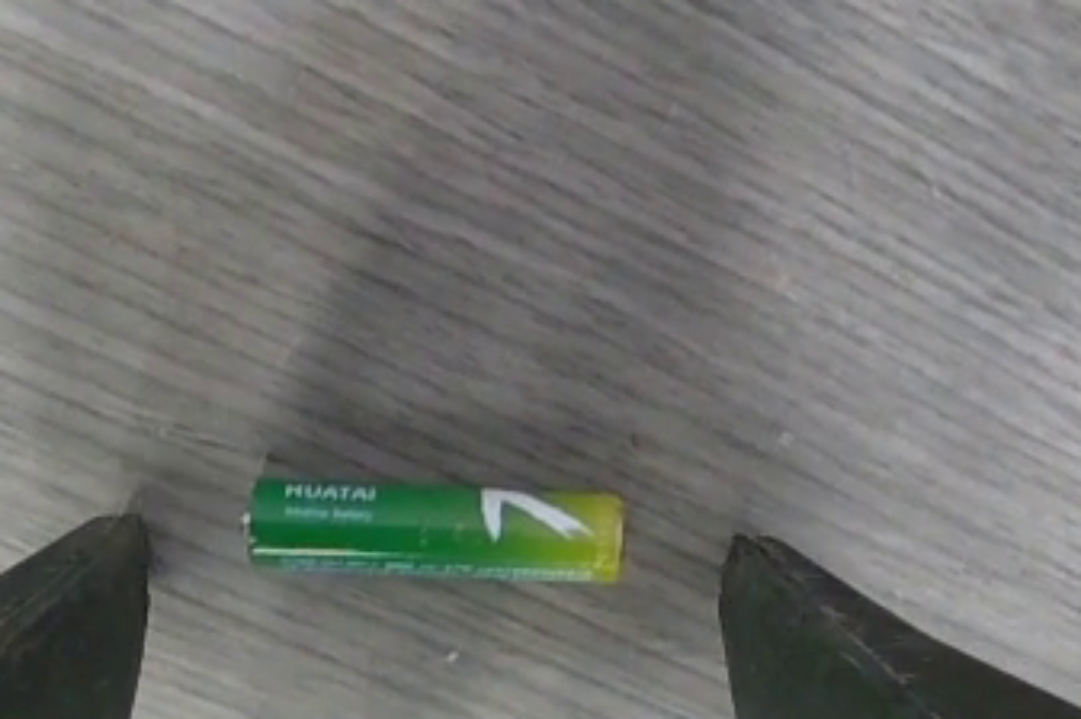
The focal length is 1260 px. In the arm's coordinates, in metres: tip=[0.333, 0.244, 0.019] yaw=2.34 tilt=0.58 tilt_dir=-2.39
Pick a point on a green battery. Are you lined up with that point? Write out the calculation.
Green battery: at (309, 528)
Where the gripper would land: (430, 551)
Offset right in the picture ≈ -0.014 m
Offset up in the picture ≈ 0.005 m
Picture right, in the arm's axes = (cos(yaw), sin(yaw)) = (cos(2.34), sin(2.34)) = (-0.696, 0.718)
Picture up, in the arm's axes = (-sin(yaw), cos(yaw)) = (-0.718, -0.696)
Move = offset right × picture right + offset up × picture up = -0.014 × (-0.696, 0.718) + 0.005 × (-0.718, -0.696) = (0.006, -0.014) m
Goal = tip + move = (0.333, 0.244) + (0.006, -0.014) = (0.339, 0.230) m
Distance to move = √(0.006² + (-0.014)²) = 0.015 m
Lined up (within 0.02 m)? 0.015 < 0.02, so yes
